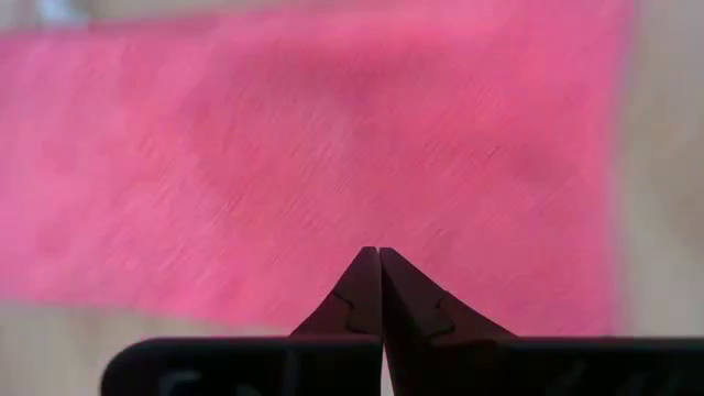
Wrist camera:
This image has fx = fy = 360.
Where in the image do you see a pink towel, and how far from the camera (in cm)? (329, 143), 16 centimeters
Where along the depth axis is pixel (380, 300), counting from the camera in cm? 7 centimeters
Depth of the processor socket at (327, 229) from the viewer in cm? Not visible
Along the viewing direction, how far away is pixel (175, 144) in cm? 18 centimeters
